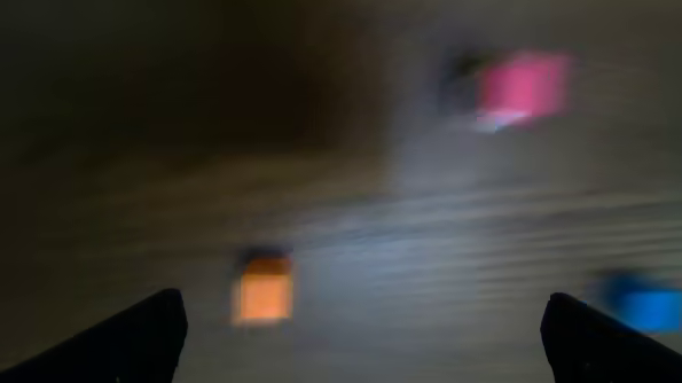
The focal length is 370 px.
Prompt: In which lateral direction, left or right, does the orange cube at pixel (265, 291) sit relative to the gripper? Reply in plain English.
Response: To center on the orange cube at pixel (265, 291), the arm must translate left.

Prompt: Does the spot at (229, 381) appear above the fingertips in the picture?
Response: No.

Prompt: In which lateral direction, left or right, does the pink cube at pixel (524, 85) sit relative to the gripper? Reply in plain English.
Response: To center on the pink cube at pixel (524, 85), the arm must translate right.

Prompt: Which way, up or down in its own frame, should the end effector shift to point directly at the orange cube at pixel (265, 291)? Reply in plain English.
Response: For pointing at the orange cube at pixel (265, 291), the required vertical shift in the gripper's own frame is down.

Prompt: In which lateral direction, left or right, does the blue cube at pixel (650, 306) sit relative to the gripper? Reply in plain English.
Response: To center on the blue cube at pixel (650, 306), the arm must translate right.

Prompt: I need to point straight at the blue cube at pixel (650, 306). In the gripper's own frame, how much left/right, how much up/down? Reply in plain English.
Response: The in-plane displacement from the gripper axis to the blue cube at pixel (650, 306) amounts to 19.2 cm right and 11.7 cm down.

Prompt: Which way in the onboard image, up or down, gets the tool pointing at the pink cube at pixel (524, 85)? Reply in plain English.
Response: The gripper, to aim squarely at the pink cube at pixel (524, 85), must move in the image up.

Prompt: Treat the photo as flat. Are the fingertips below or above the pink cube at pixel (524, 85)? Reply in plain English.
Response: In the photo, the fingertips are below the pink cube at pixel (524, 85).

